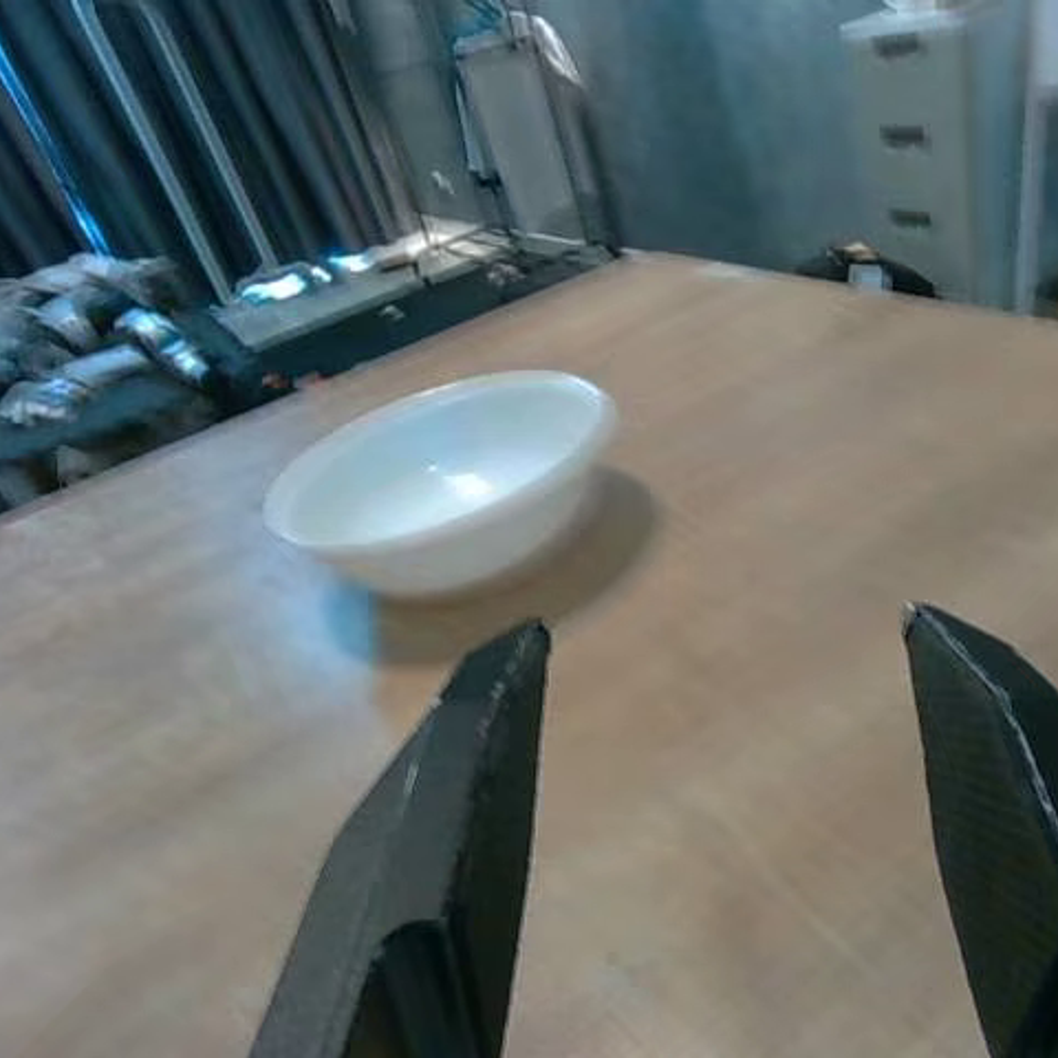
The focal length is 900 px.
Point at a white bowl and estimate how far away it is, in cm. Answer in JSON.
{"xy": [446, 486], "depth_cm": 42.6}
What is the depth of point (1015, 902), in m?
0.07
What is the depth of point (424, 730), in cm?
8.4
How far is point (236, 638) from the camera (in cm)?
37.7
